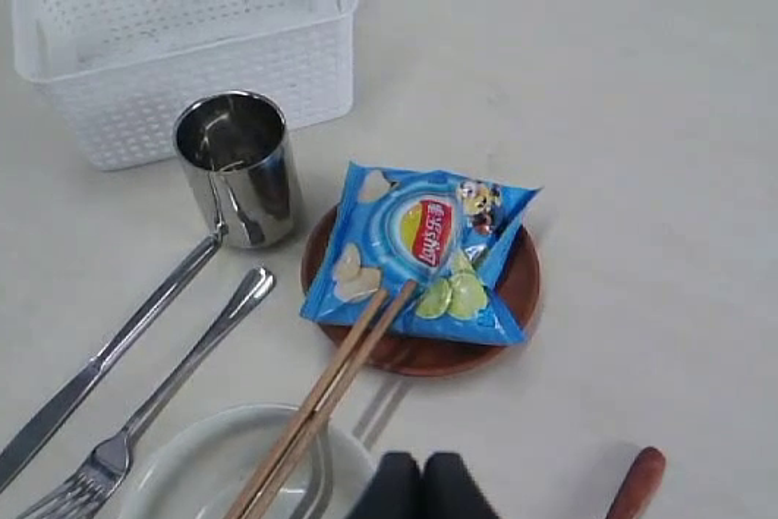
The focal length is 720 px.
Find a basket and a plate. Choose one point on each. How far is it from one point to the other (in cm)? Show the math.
Basket: pixel (119, 65), depth ≈ 45.4 cm
Plate: pixel (402, 355), depth ≈ 42.6 cm
Offset across the image ≈ 25.2 cm
Depth offset = 45.4 − 42.6 = 2.8 cm
Distance = √(offset across the image² + depth offset²) = √(25.2² + 2.8²) = 25.4 cm
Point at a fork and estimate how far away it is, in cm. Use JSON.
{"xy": [68, 509], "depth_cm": 39.7}
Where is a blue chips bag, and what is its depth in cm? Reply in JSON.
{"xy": [435, 227], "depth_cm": 43.0}
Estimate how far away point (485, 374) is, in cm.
43.4
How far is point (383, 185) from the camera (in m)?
0.455
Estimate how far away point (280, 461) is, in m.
0.345
